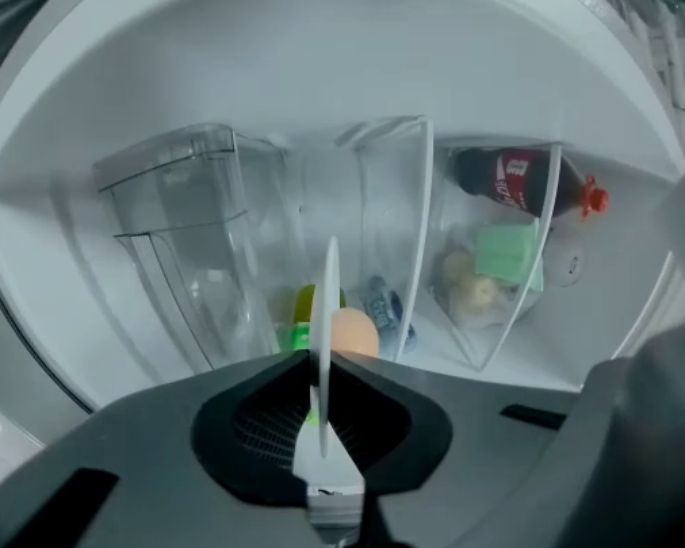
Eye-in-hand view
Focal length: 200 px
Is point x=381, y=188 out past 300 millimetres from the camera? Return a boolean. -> True
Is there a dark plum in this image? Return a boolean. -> False
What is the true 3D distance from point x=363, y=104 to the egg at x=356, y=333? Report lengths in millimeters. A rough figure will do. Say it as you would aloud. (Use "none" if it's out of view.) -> One hundred fifty-eight millimetres
